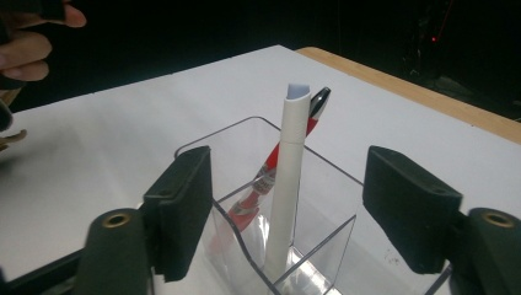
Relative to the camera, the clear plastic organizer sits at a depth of 5.5 inches.
